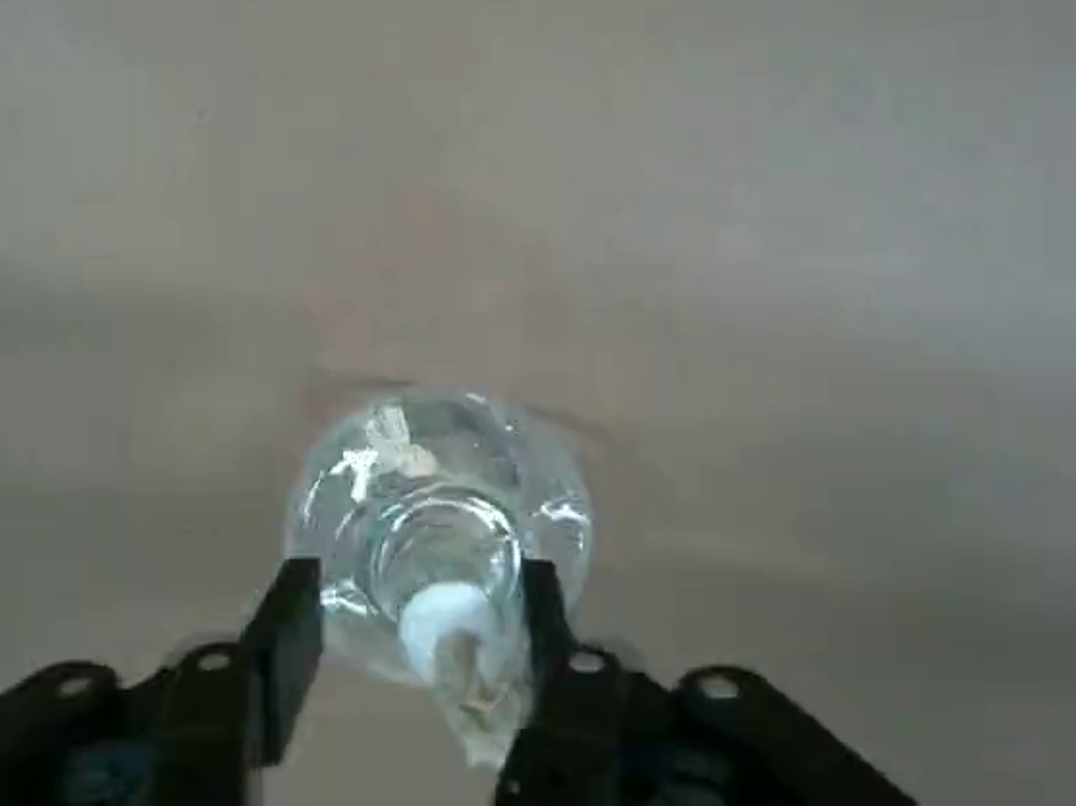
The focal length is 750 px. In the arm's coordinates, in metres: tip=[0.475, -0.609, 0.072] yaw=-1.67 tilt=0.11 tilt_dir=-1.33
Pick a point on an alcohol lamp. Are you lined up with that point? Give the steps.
Alcohol lamp: pixel (442, 535)
Spot straight below the gripper: (422, 596)
Offset right in the picture ≈ 0.005 m
Offset up in the picture ≈ 0.011 m
Picture right, in the arm's axes = (cos(yaw), sin(yaw)) = (cos(-1.67), sin(-1.67)) = (-0.099, -0.995)
Picture up, in the arm's axes = (-sin(yaw), cos(yaw)) = (0.995, -0.099)
Move = offset right * picture right + offset up * picture up = 0.005 * (-0.099, -0.995) + 0.011 * (0.995, -0.099) = (0.010, -0.006) m
Goal = tip + move = (0.475, -0.609) + (0.010, -0.006) = (0.485, -0.615) m
Length of the move = sqrt(0.010^2 + (-0.006)^2) = 0.012 m
Lined up (within 0.02 m)? 0.012 < 0.02, so yes
